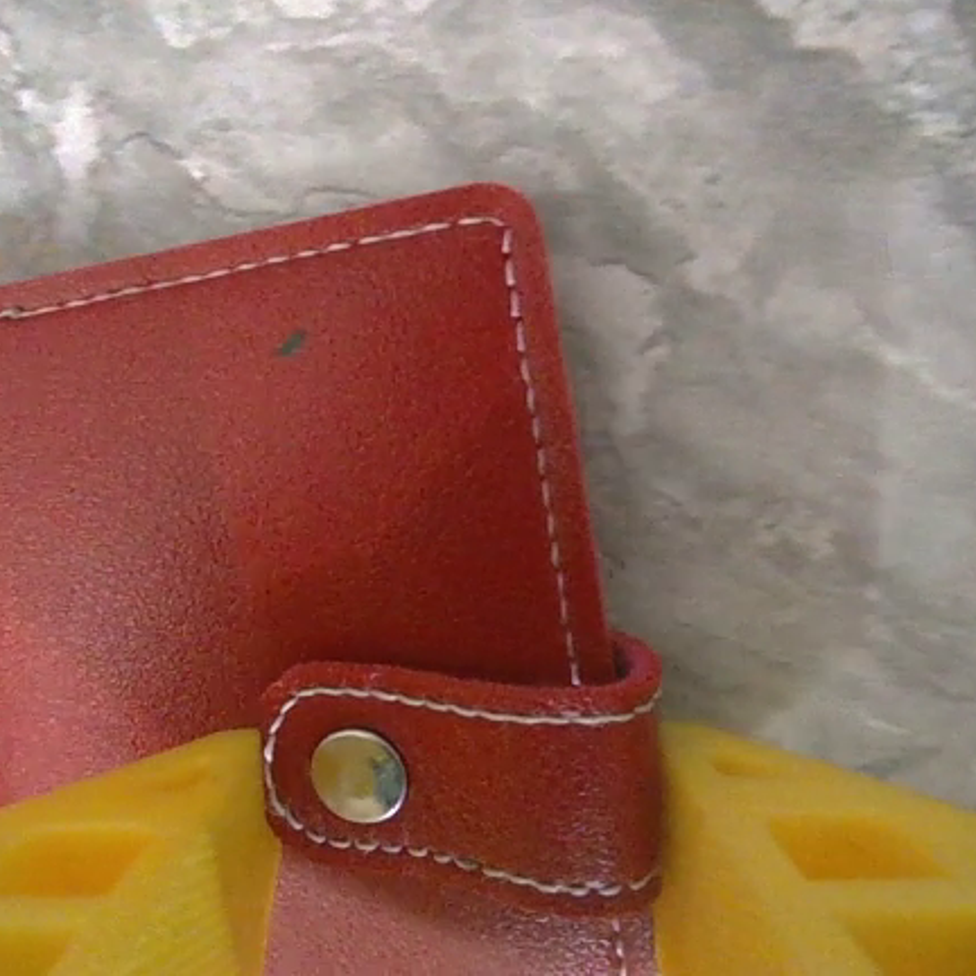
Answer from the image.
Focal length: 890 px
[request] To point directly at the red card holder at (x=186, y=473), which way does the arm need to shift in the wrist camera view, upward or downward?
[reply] Direction: up.
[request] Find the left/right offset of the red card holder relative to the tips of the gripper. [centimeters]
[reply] 2.7 centimeters to the left, roughly.
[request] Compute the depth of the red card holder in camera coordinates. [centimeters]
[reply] I'd estimate 8.6 centimeters.
